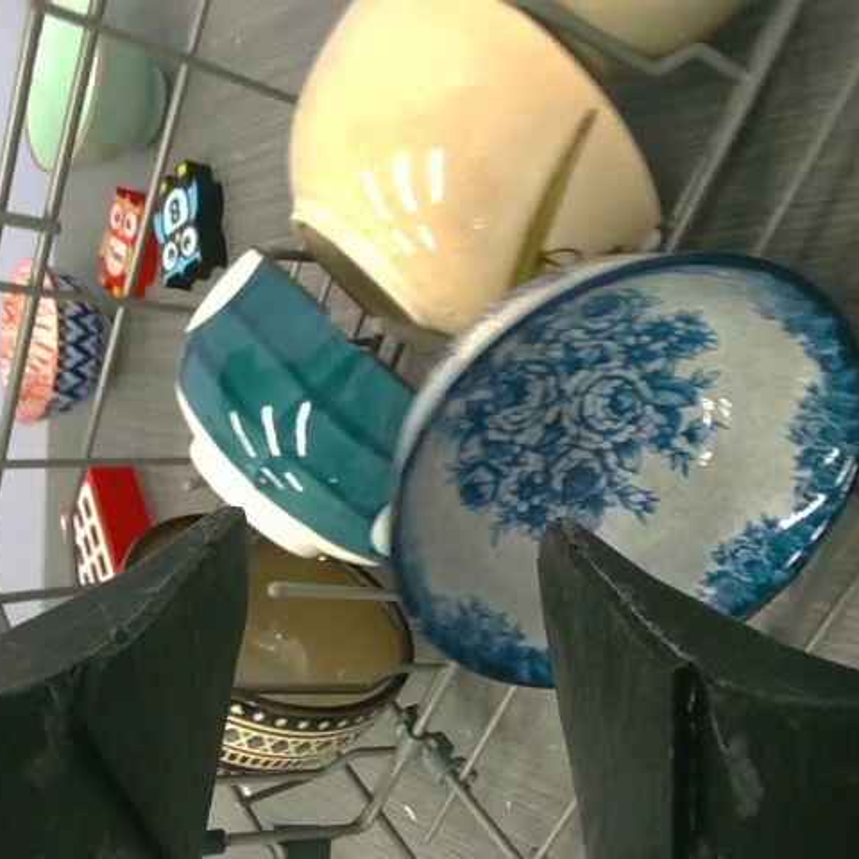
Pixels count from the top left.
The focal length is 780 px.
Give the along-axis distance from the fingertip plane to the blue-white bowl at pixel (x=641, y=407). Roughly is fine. 6 centimetres
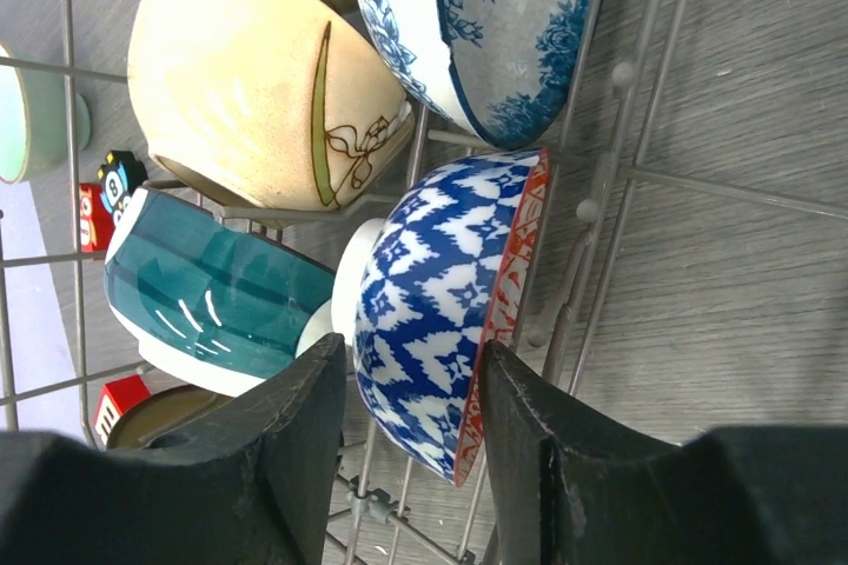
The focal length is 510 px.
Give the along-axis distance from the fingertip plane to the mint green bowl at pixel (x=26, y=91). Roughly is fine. 30 centimetres
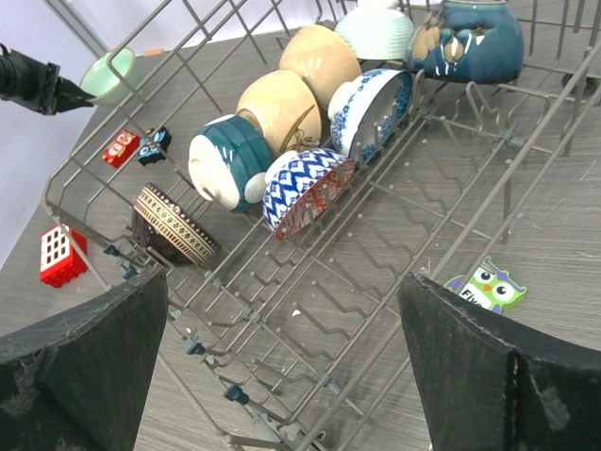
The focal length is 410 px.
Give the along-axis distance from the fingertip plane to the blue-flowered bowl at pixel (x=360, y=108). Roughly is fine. 27 centimetres
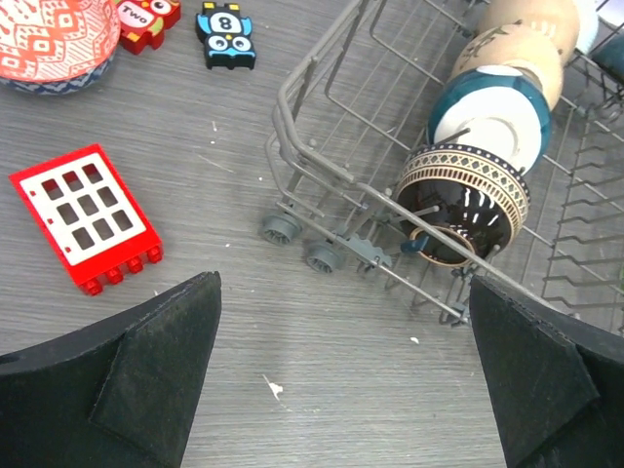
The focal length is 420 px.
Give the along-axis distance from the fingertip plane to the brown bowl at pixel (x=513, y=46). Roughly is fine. 32 centimetres
